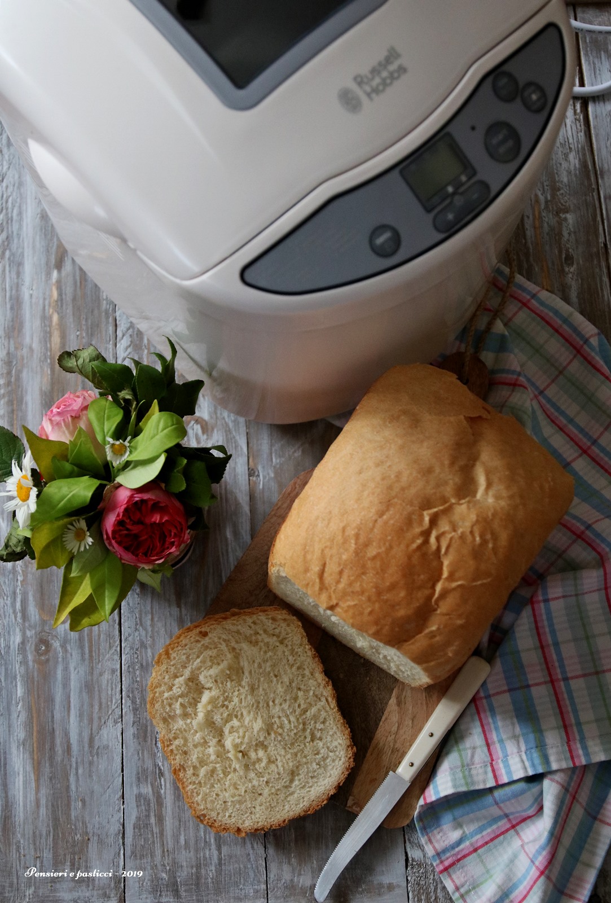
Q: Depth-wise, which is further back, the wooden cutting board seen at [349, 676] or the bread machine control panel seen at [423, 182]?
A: The wooden cutting board, it's more distant.
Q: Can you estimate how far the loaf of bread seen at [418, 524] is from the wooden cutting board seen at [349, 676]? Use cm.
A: About 16.0 cm, straight-line.
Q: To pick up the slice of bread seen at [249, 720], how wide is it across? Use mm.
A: Probably around 110 mm.
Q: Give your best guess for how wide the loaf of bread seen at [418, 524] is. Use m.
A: I'd estimate 0.121 m.
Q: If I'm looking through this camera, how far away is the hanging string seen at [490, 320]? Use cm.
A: It's about 69.0 cm away.
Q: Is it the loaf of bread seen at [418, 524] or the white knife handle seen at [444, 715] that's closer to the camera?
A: Pretty sure it's the loaf of bread.
